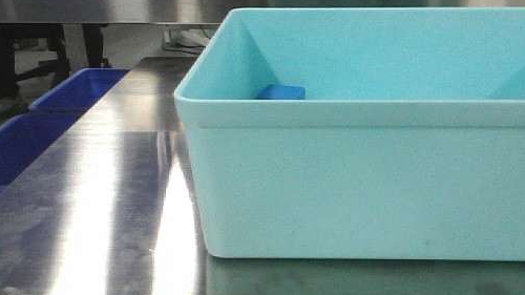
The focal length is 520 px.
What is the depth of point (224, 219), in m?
0.281
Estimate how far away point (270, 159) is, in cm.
26.5
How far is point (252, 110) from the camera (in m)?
0.250
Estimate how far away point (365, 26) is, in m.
0.468
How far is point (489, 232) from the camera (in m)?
0.283
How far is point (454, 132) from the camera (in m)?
0.257
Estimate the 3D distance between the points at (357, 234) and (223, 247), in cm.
7.5
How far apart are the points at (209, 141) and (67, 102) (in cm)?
119.5
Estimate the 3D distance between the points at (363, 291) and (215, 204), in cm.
10.0
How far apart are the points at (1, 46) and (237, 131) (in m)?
2.624
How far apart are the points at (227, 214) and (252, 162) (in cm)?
3.5
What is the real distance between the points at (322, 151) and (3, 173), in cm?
98.8
